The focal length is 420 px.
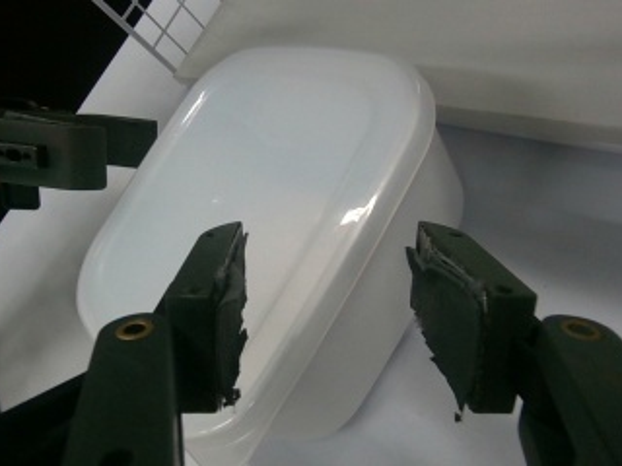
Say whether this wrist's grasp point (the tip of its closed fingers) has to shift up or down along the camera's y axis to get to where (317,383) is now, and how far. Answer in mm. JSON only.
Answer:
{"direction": "down", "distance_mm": 42}

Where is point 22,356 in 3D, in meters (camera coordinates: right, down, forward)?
(-0.198, 0.085, 0.280)

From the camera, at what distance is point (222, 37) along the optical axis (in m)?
0.290

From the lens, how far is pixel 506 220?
15.3cm

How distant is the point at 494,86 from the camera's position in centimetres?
16.4

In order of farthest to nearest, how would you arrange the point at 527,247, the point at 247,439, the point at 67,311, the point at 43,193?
the point at 43,193 → the point at 67,311 → the point at 527,247 → the point at 247,439

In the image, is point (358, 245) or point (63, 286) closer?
point (358, 245)

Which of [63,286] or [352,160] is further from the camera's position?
[63,286]

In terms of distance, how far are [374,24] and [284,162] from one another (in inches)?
4.83

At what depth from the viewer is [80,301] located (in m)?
0.153

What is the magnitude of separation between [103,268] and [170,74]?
23.5 centimetres

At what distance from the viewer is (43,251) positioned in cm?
32.7

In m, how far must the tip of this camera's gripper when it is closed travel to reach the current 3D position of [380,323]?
0.046

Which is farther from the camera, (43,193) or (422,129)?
(43,193)

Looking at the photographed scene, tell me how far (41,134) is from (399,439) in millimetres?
160

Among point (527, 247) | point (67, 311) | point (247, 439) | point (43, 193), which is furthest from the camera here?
point (43, 193)

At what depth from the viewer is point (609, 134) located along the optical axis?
137 millimetres

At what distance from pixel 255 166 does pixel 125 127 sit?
0.299 feet

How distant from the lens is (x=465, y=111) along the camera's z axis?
0.168 metres

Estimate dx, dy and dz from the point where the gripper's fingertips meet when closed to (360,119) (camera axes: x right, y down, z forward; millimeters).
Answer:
(10, -40, 11)

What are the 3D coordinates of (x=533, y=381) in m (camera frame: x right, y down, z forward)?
(0.034, 0.023, 0.067)

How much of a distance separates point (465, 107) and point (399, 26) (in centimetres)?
6.5

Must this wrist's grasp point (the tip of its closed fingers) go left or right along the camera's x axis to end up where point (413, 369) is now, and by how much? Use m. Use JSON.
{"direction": "right", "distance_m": 0.031}

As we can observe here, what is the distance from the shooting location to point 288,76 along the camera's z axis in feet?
0.494

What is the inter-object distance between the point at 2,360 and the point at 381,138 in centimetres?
31.7

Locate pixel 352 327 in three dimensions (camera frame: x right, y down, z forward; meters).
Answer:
(0.013, 0.030, 0.137)

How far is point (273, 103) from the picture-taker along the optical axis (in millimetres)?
149
